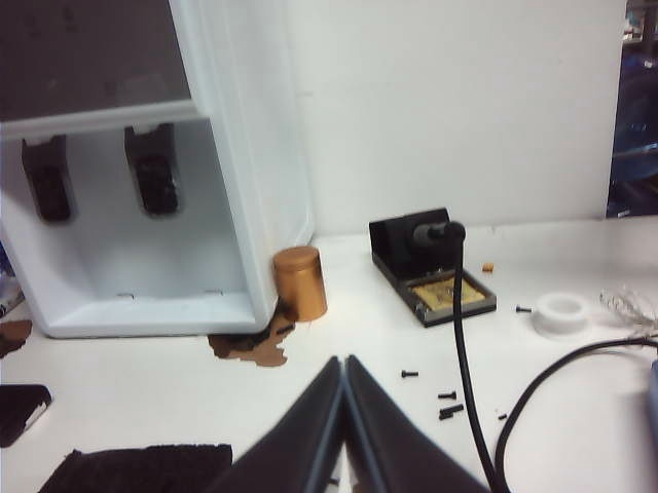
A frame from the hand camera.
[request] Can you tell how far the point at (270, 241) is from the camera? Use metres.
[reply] 0.455
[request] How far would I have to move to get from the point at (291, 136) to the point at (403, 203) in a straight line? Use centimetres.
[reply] 18.3
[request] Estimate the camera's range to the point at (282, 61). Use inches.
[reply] 20.4
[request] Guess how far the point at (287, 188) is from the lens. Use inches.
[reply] 20.3
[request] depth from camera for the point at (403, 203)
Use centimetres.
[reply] 62.9
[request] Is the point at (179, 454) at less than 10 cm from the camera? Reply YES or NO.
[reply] NO.
